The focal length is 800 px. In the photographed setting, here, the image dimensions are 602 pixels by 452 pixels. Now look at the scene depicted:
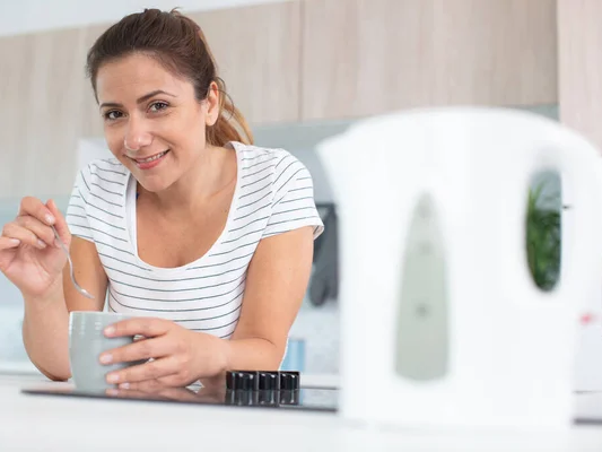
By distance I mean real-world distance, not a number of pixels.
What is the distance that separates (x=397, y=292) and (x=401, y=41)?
2580 millimetres

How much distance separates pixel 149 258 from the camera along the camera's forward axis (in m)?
1.46

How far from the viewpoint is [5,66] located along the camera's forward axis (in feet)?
11.9

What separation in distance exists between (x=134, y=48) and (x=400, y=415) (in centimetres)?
105

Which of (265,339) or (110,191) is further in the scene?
(110,191)

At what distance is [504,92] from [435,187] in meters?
2.45

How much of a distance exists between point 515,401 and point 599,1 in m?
2.35

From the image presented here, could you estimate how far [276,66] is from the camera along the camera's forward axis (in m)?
3.10

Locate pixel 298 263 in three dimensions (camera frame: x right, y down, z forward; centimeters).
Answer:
(0, 6, 135)

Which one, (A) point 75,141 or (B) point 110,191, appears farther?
(A) point 75,141

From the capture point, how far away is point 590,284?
45 cm

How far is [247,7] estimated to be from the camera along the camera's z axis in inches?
125

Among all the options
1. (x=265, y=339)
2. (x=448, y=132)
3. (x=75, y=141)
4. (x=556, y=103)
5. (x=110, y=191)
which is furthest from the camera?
(x=75, y=141)

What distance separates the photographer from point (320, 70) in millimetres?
3035

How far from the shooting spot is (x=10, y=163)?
3582 millimetres

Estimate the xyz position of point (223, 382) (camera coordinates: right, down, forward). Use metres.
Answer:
(-0.10, 0.20, 1.01)

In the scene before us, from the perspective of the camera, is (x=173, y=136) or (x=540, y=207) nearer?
(x=173, y=136)

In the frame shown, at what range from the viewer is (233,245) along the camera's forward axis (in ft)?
4.50

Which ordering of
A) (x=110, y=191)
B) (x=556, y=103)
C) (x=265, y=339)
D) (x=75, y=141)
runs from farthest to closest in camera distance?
(x=75, y=141), (x=556, y=103), (x=110, y=191), (x=265, y=339)

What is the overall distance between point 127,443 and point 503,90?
2567mm

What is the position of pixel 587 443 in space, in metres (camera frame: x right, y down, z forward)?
(0.15, 0.11, 0.42)

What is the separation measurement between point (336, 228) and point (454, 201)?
2.81 m

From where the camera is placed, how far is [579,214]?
0.44 meters
